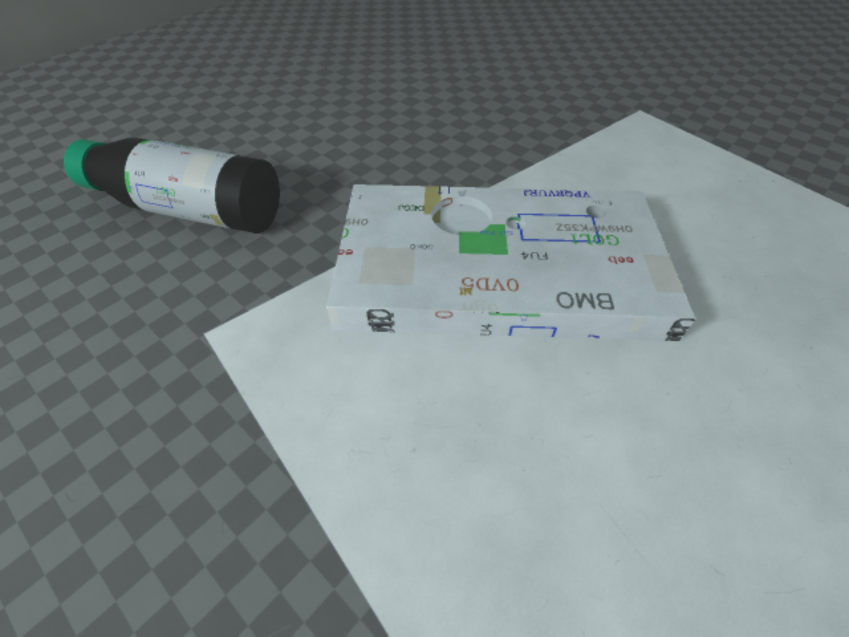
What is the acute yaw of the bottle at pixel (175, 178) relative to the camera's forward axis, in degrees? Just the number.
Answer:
74
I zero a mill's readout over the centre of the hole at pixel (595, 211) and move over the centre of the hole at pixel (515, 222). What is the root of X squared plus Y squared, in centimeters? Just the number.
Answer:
5
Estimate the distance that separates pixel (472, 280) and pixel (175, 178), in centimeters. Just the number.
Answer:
18
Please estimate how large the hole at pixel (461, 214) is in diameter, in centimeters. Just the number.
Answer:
4
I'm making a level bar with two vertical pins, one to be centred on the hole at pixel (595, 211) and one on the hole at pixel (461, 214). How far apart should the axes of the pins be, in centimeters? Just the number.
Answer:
8
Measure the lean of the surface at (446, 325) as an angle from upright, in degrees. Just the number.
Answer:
0
